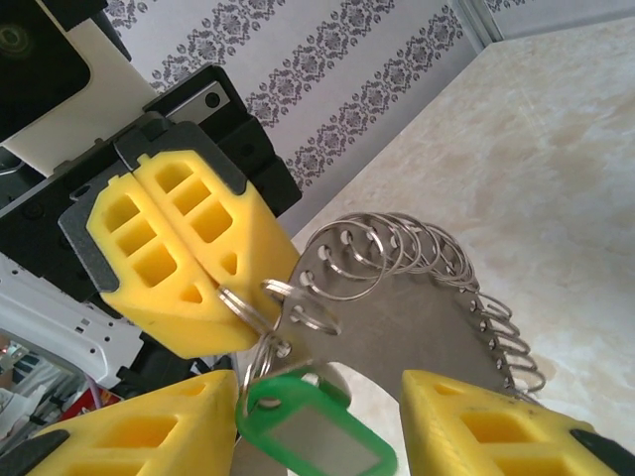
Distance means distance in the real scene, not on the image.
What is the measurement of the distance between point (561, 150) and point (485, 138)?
0.127m

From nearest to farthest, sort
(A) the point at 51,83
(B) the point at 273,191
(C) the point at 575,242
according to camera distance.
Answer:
(A) the point at 51,83 → (B) the point at 273,191 → (C) the point at 575,242

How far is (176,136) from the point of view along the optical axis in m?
0.127

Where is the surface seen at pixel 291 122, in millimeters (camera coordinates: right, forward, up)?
(-50, 739, 227)

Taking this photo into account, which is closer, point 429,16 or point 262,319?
point 262,319

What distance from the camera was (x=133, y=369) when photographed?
1.429 feet

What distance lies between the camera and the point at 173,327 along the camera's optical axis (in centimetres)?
10.1

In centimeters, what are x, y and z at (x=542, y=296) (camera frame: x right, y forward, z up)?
(18.7, 32.2, -4.5)

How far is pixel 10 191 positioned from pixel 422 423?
0.783ft

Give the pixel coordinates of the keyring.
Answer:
(417,317)

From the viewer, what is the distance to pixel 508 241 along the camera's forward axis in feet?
1.264

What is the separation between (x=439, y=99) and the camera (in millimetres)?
726

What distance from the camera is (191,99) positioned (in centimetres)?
15.3

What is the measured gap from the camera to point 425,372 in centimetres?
8.7

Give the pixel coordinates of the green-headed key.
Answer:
(317, 432)

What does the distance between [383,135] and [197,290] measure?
74.6 centimetres

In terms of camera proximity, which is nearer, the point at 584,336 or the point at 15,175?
the point at 15,175

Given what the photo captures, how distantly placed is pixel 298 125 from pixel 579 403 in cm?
62.6

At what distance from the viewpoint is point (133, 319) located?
10.3cm
